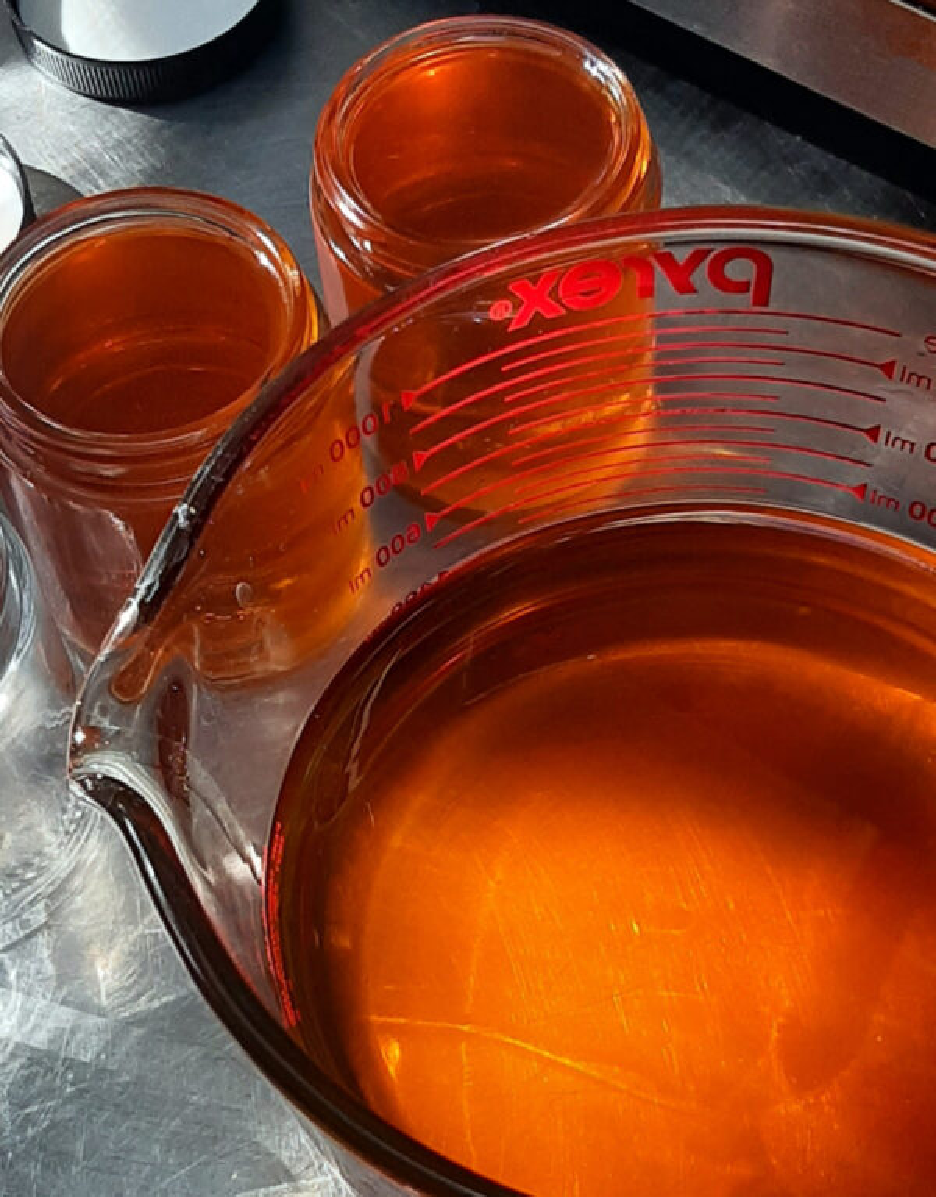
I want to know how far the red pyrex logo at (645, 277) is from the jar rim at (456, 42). 9.8cm.
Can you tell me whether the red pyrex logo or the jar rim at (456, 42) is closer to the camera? The red pyrex logo.
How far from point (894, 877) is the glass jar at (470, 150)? 17.5cm.
